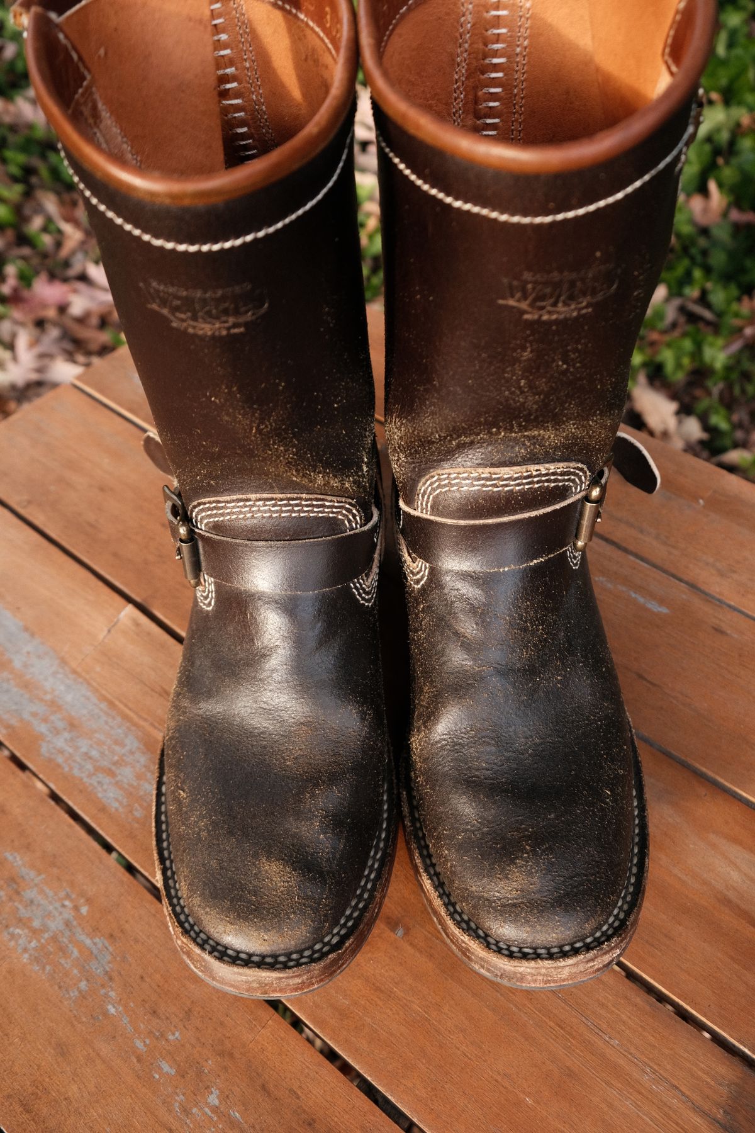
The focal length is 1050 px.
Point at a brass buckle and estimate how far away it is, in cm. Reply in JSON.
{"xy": [184, 535], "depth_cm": 45.5}
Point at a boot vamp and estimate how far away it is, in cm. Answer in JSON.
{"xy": [522, 751], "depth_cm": 44.7}
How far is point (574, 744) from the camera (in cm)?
45.2
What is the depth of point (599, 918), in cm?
42.6
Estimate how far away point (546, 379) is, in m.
0.390
